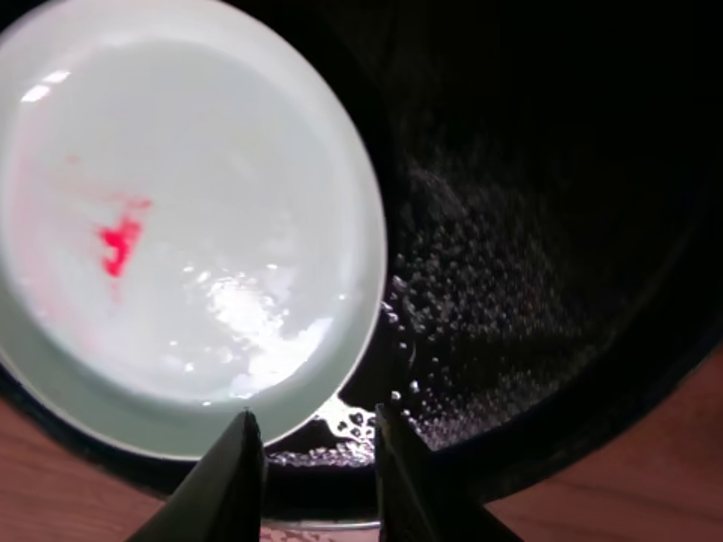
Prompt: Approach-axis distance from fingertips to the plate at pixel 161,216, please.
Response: About 121 mm, forward only.

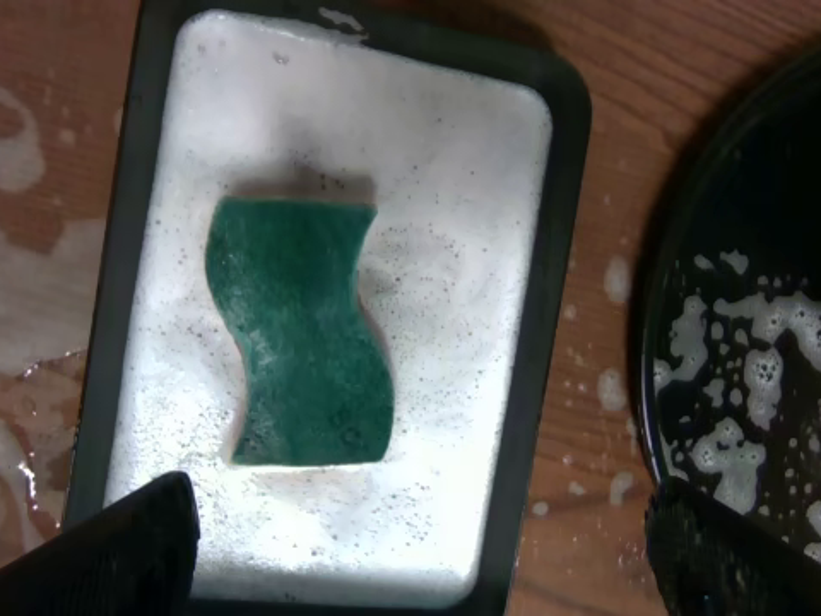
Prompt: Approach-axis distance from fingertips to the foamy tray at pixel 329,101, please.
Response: About 192 mm, forward only.

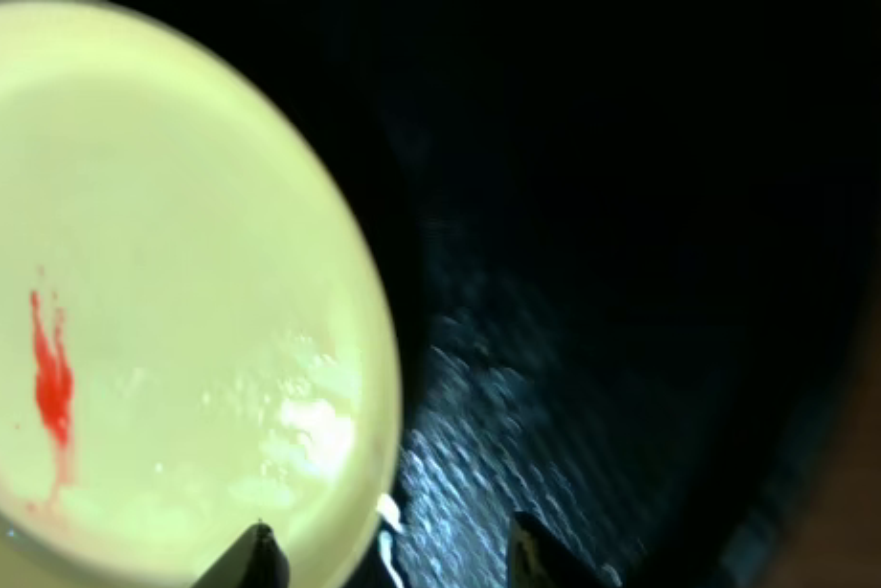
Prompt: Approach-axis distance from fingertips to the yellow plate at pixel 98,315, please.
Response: About 92 mm, forward only.

